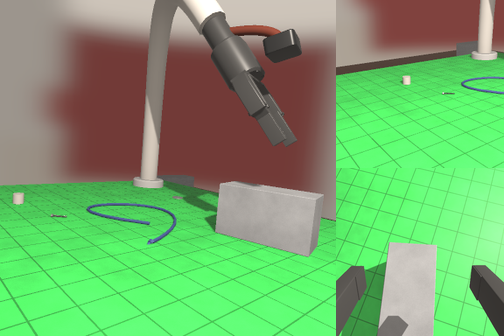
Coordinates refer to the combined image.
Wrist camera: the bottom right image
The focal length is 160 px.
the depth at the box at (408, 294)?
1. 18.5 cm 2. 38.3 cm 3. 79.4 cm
1
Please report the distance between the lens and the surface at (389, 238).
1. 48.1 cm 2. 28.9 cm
2
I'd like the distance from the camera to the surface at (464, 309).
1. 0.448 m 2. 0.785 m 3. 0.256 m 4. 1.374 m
3
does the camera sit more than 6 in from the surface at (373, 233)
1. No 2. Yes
2
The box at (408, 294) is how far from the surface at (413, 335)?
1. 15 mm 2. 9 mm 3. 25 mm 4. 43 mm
4
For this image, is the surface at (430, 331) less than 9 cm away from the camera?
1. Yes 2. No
2
